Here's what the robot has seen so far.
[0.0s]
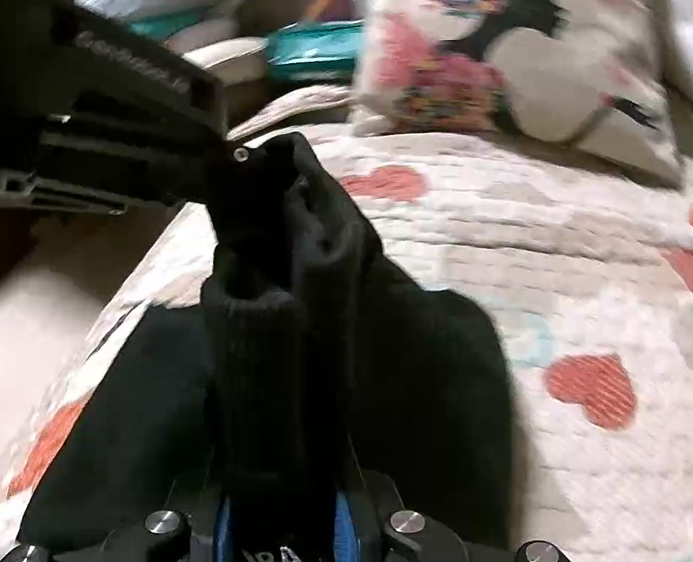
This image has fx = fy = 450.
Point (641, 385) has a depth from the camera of 230 mm.
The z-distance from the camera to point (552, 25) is 366 mm.
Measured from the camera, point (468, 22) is 396 mm away.
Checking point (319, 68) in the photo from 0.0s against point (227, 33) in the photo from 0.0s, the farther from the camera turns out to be point (227, 33) in the photo from 0.0s.
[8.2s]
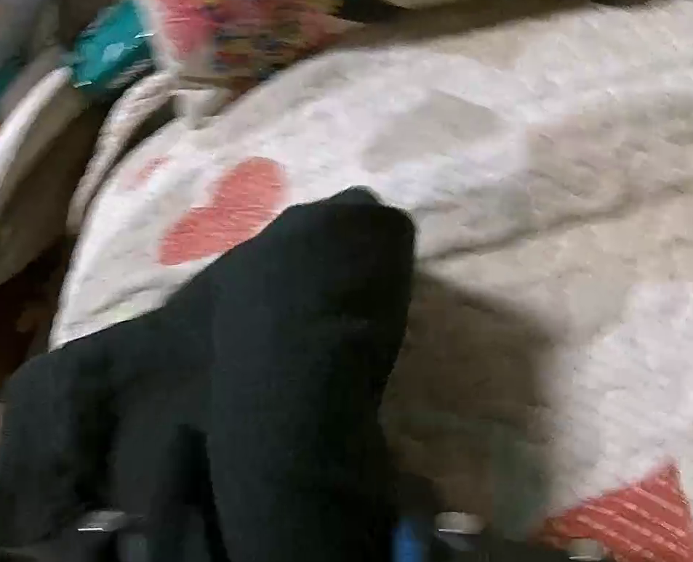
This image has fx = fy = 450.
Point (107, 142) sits 386 mm from the camera.
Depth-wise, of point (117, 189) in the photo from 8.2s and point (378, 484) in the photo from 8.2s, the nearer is point (378, 484) in the photo from 8.2s.
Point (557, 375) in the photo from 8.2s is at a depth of 135 mm.
